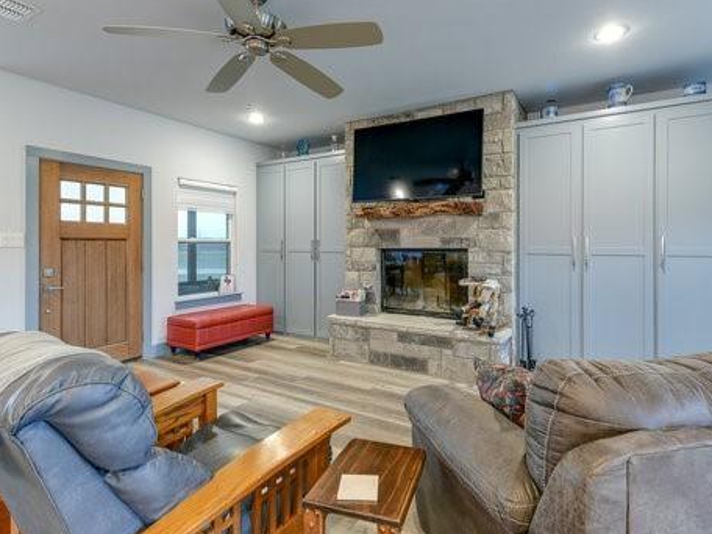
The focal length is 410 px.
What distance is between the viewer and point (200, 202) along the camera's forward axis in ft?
16.6

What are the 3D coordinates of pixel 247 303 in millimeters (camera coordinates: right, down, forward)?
(-1426, 472, 5576)

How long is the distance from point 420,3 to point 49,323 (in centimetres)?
398

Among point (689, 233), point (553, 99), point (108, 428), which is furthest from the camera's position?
point (553, 99)

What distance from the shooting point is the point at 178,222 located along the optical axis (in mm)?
4828

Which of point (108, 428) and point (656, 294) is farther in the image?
point (656, 294)

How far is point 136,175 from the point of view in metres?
4.37

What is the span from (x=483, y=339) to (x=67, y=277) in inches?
149

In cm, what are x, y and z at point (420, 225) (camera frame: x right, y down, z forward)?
(68, -44, 429)

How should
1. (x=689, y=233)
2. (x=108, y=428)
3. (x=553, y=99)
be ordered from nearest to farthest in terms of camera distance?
(x=108, y=428) < (x=689, y=233) < (x=553, y=99)

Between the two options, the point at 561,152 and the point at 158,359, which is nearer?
the point at 561,152

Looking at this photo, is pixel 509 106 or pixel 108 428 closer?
pixel 108 428

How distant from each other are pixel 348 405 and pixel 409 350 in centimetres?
101

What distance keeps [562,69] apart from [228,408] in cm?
371

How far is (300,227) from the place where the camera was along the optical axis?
531cm

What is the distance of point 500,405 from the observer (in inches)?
56.8

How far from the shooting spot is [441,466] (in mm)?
1479

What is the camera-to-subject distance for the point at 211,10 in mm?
2423

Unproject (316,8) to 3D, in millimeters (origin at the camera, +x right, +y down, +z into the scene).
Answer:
(-233, -1532, 2389)

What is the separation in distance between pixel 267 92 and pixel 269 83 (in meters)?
0.23

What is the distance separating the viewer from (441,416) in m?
1.49

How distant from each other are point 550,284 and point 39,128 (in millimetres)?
4722

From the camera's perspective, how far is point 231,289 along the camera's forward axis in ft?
18.0
